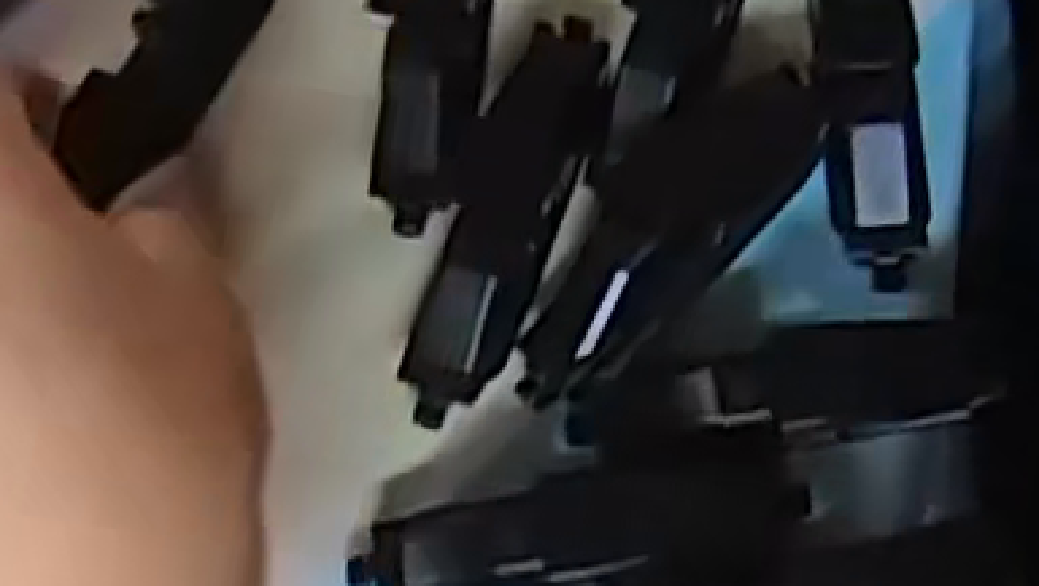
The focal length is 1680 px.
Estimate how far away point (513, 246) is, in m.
0.312
